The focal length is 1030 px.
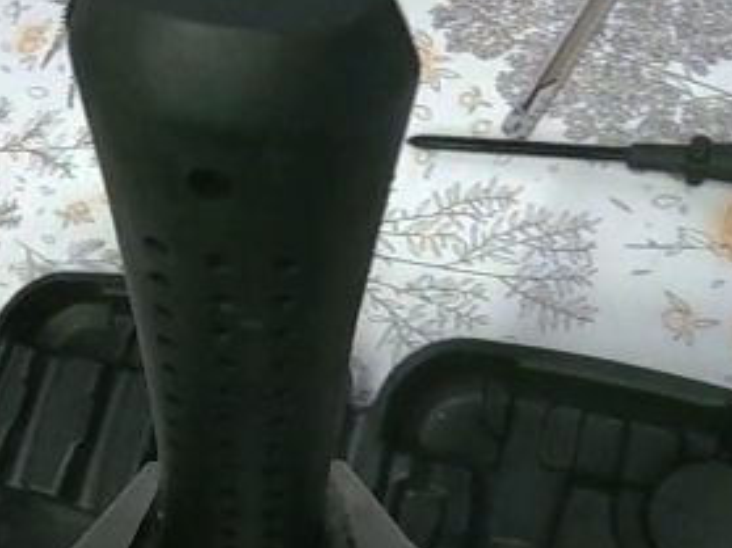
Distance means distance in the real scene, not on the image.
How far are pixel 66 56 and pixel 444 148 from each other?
180 mm

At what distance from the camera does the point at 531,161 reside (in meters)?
0.392

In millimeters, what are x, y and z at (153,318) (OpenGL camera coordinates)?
(-17, -4, -82)

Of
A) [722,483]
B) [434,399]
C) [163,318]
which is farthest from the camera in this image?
[434,399]

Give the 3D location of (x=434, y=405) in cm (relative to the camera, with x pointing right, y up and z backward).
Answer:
(2.3, -4.5, -35.2)

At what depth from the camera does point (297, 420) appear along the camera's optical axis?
92mm

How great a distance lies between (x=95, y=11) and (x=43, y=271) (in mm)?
376

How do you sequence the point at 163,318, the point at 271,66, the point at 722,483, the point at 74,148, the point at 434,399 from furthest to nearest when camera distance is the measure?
the point at 74,148 > the point at 434,399 > the point at 722,483 > the point at 163,318 > the point at 271,66

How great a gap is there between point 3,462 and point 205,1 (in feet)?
1.117

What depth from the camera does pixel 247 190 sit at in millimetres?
65

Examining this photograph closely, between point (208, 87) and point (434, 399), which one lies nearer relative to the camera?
point (208, 87)

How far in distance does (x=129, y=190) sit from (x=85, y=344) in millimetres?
333

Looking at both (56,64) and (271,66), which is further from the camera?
(56,64)

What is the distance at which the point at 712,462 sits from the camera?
1.057 ft

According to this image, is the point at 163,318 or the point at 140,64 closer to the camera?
the point at 140,64

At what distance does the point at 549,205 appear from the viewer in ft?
1.260

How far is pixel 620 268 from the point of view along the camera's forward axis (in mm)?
371

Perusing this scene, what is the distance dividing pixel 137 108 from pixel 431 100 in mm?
355

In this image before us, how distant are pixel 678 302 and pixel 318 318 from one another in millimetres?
302

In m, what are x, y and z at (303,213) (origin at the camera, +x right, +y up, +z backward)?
(-0.004, 0.004, -0.068)

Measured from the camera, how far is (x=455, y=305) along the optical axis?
377 millimetres

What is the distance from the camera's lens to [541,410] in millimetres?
350

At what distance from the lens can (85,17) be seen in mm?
62
